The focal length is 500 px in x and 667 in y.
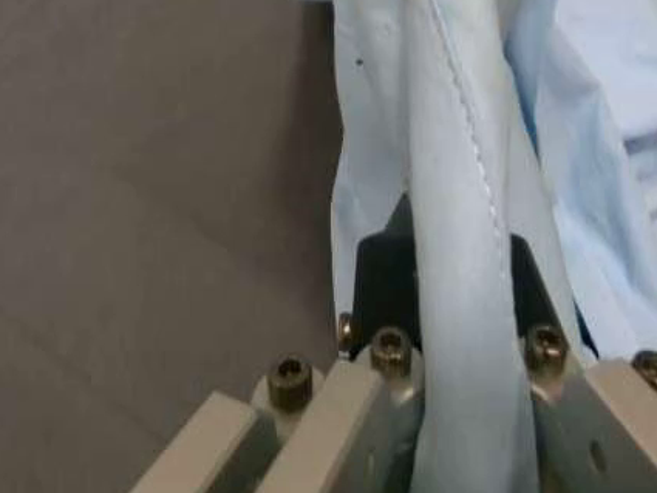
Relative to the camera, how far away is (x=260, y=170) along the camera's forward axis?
0.28 meters

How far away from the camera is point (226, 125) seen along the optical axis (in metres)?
0.30

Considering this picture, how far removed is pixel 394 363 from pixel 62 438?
19.3 cm

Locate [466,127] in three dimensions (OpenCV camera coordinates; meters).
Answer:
(0.028, -0.018, 0.099)

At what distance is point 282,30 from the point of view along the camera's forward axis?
334mm

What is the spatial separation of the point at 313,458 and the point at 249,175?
0.22 meters

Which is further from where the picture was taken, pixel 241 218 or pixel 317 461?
pixel 241 218

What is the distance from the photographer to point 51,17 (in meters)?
0.36

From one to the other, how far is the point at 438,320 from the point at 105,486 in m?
0.18

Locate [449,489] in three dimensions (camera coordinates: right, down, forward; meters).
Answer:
(0.022, 0.033, 0.090)

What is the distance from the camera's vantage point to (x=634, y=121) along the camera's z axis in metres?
0.29

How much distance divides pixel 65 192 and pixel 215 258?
0.09 metres

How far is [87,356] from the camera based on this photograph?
9.66 inches

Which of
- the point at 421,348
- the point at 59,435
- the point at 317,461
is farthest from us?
the point at 59,435

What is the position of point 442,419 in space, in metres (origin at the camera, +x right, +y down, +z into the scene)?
(0.021, 0.024, 0.091)

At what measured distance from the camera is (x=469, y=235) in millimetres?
96

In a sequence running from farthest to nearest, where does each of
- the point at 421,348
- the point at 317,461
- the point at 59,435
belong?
1. the point at 59,435
2. the point at 421,348
3. the point at 317,461

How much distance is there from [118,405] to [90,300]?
0.150 feet

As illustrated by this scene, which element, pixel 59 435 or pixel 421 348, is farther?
pixel 59 435

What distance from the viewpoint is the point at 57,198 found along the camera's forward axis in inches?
11.33

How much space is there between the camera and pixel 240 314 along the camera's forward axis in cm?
24.9

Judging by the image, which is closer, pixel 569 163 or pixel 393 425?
pixel 393 425

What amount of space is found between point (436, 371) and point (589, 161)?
8.34 inches
